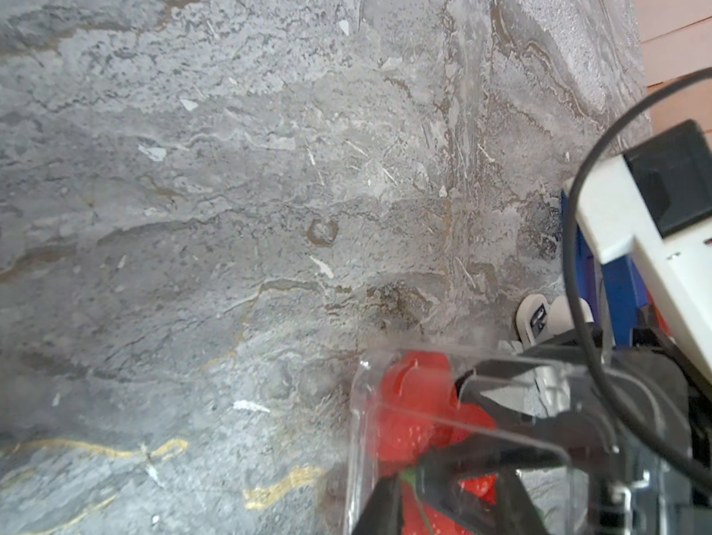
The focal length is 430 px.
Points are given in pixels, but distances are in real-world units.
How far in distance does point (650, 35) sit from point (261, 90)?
50.5cm

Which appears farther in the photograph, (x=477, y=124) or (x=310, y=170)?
(x=477, y=124)

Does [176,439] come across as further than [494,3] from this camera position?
No

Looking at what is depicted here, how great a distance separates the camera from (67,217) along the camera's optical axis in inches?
5.56

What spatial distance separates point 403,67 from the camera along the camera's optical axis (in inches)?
8.23

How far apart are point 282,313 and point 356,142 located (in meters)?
0.075

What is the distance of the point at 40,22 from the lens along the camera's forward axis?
13.7 cm

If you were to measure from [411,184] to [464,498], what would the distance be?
129 millimetres

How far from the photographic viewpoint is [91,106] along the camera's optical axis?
0.144 m

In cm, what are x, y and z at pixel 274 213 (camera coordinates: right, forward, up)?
(-2.9, 17.3, 1.9)

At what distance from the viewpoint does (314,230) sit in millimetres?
183

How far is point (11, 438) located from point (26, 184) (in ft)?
0.204

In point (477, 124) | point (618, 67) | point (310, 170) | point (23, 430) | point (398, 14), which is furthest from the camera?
point (618, 67)

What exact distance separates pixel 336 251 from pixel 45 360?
0.094 m

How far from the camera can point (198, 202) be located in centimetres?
15.9

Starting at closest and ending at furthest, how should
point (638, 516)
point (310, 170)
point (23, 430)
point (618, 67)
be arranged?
point (638, 516) < point (23, 430) < point (310, 170) < point (618, 67)

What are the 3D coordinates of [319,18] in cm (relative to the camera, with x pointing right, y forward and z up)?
(-1.4, 18.4, 9.7)

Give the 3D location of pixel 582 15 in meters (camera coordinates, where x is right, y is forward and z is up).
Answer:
(0.183, 0.313, 0.192)

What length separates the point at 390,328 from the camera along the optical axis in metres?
0.204

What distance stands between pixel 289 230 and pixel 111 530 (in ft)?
0.327

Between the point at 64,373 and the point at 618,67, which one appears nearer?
the point at 64,373

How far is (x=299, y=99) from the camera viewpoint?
179 millimetres

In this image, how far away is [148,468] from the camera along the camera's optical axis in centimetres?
15.2
